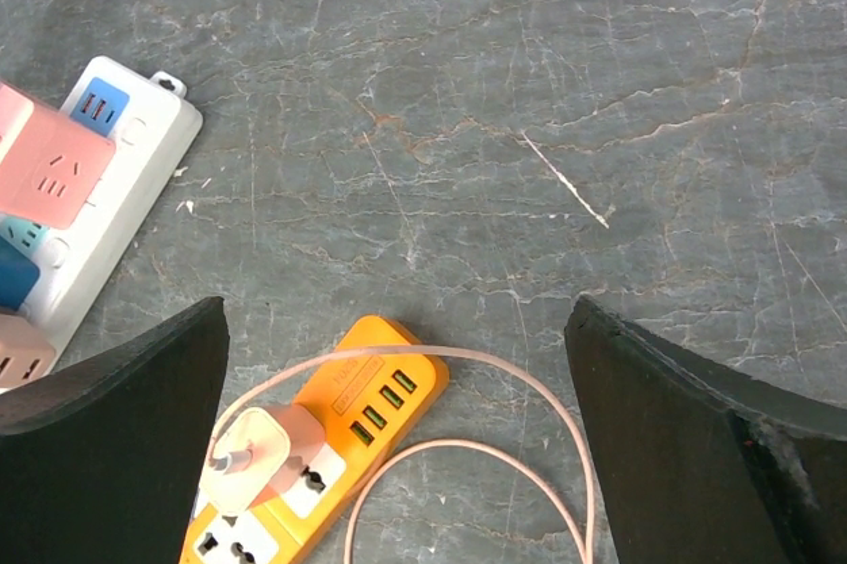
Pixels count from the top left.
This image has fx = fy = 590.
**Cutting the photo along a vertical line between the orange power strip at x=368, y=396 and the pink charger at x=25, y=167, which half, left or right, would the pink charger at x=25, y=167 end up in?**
left

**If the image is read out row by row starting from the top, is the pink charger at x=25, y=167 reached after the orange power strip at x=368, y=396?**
no

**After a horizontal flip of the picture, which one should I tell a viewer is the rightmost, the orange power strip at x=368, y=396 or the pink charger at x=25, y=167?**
the pink charger

